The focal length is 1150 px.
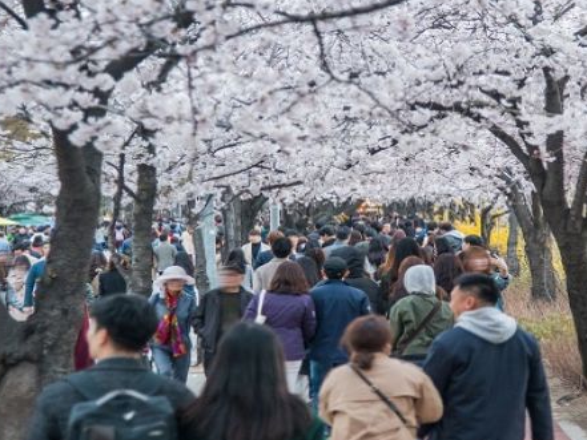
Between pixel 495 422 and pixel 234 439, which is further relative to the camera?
pixel 495 422

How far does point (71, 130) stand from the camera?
6816mm

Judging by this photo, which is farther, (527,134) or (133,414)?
(527,134)

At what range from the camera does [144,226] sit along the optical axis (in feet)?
42.9

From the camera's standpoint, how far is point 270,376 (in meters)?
4.01

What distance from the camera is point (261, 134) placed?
267 inches

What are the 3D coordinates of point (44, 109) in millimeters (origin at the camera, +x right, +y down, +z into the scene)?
(-1493, -665, 6994)

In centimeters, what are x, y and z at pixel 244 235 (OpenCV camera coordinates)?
(-121, 39, 2850)

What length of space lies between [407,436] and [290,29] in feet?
15.6

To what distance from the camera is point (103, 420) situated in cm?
384

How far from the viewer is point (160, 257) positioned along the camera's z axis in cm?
2348

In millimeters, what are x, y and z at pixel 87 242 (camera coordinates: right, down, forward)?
(-1212, 133, 6841)

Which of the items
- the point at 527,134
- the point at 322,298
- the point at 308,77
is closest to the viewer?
the point at 308,77

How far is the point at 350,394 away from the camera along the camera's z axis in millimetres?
5565

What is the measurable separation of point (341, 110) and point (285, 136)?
5.50 meters

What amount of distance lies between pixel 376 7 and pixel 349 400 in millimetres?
2055

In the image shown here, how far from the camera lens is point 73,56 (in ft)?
18.7

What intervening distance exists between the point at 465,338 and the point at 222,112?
284 cm

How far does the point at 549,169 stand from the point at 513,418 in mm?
6545

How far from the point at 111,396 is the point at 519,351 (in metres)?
2.73

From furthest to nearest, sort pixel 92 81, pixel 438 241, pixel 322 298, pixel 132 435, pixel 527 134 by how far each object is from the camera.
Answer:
pixel 438 241, pixel 527 134, pixel 322 298, pixel 92 81, pixel 132 435

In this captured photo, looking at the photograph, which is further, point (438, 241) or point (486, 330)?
point (438, 241)

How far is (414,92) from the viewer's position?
10322 mm
